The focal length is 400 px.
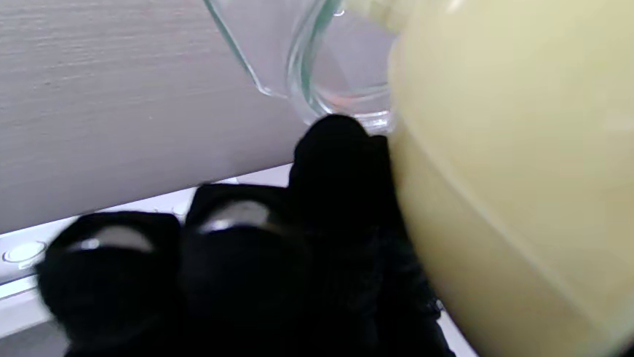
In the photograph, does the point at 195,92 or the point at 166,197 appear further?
the point at 166,197

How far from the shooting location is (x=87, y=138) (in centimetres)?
28.6

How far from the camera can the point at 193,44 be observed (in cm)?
25.5

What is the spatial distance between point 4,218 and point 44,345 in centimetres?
11.4

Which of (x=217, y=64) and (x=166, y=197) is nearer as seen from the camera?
(x=217, y=64)

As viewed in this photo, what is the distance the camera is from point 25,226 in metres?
0.346

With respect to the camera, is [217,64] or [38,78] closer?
[38,78]

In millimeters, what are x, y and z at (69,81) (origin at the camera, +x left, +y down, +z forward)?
(153, -60, 235)

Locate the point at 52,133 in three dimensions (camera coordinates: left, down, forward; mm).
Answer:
(186, -32, 266)

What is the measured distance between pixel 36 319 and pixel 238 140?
0.746 feet

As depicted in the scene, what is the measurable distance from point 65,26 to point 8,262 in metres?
0.241

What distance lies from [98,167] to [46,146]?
51 millimetres

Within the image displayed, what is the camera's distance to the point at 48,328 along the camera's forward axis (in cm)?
30.3

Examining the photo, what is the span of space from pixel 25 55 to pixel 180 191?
22.4 cm

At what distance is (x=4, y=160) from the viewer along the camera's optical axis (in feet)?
0.871

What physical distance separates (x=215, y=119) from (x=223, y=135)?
0.094 ft

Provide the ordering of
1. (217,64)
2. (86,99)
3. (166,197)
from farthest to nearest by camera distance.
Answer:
1. (166,197)
2. (217,64)
3. (86,99)

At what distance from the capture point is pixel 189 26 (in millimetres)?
241

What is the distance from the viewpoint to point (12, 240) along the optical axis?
340mm

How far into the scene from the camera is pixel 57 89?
236mm

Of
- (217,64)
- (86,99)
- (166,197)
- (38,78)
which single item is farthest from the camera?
(166,197)

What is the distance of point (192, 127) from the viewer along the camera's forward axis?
0.333 m

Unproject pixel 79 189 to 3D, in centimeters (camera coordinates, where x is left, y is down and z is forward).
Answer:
(21.0, 0.9, 33.6)
